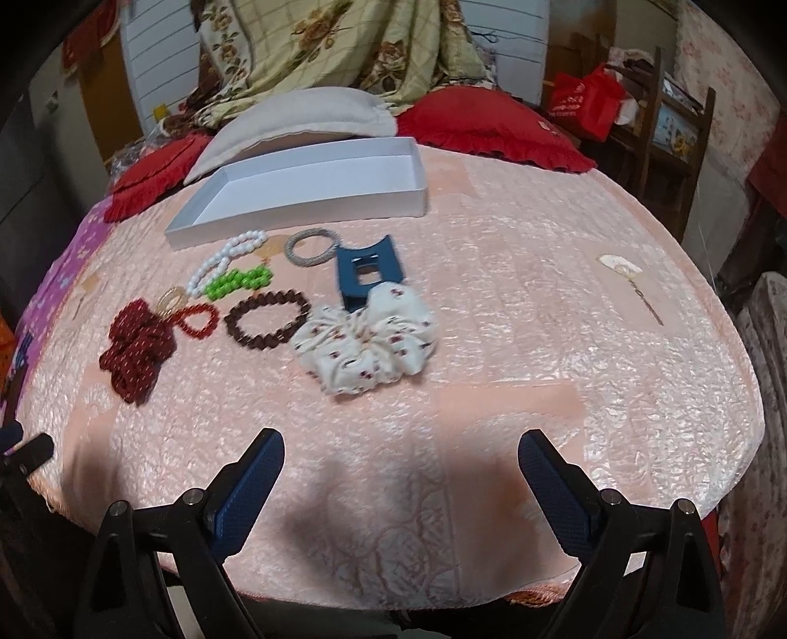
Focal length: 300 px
Q1. Find the white printed scrunchie in the camera frame (x right, y down, z forward) and report its coordinates in cm.
A1. [-2.3, 0.1, 17.6]

